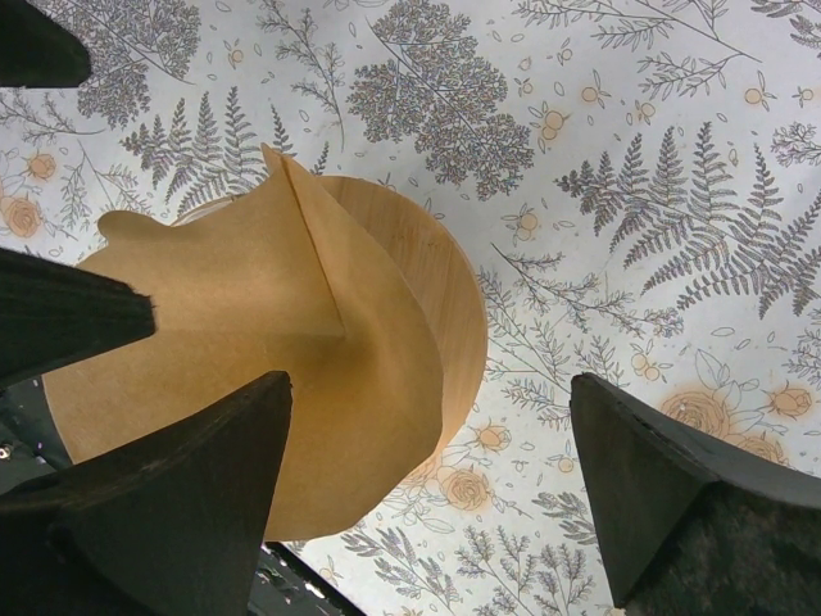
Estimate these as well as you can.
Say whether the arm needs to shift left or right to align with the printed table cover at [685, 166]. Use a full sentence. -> With respect to the fingers, the printed table cover at [685, 166] is located on the right.
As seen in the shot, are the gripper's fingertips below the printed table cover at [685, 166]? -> Yes.
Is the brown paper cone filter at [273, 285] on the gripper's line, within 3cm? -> No.
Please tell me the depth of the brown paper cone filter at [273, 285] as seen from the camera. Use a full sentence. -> The brown paper cone filter at [273, 285] has a depth from the camera of 15.3cm.
